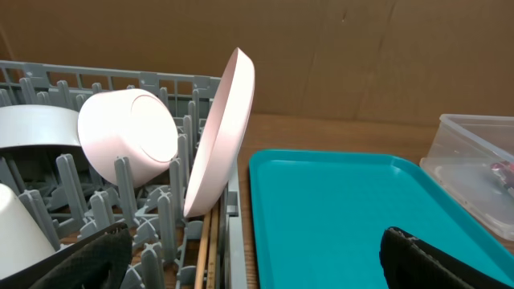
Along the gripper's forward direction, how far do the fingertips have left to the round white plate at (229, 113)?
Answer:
12.0 centimeters.
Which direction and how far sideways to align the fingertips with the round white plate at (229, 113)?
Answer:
Left: 2.1 centimeters.
